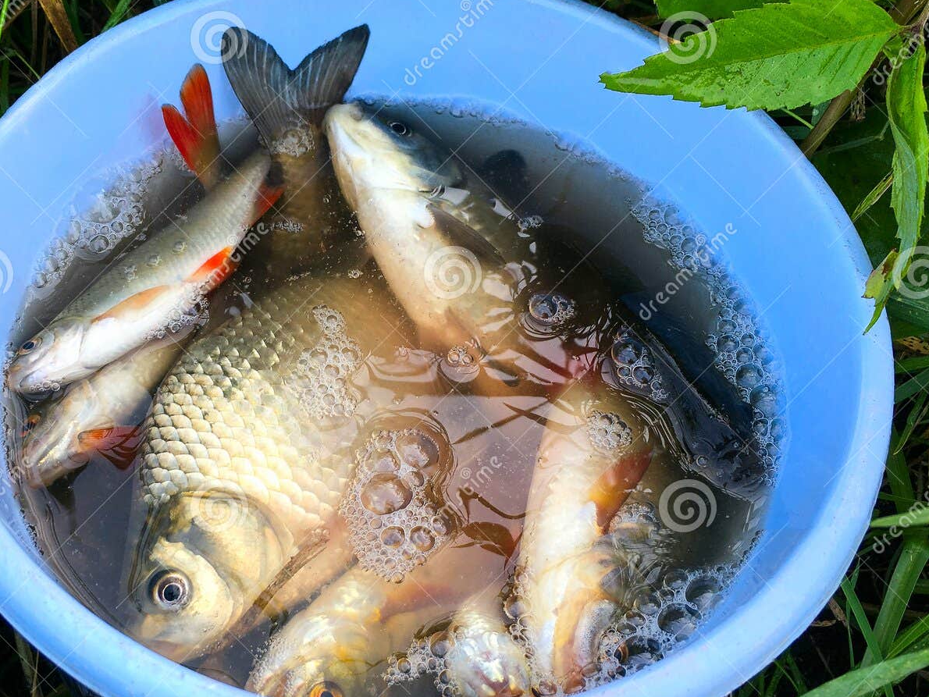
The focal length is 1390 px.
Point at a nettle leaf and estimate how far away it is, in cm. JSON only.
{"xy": [769, 55], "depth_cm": 37.1}
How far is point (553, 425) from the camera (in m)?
0.456
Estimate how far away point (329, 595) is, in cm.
42.8
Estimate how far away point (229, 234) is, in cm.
47.2
